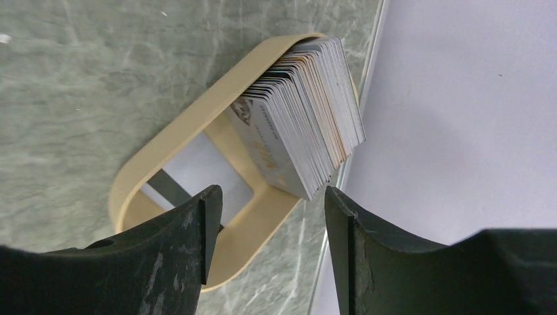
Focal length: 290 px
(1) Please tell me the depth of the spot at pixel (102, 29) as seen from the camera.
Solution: 15.0 centimeters
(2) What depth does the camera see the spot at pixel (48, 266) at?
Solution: 4.3 centimeters
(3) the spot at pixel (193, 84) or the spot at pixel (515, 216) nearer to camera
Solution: the spot at pixel (193, 84)
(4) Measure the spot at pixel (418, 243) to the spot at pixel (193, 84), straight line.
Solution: 16.6 centimeters
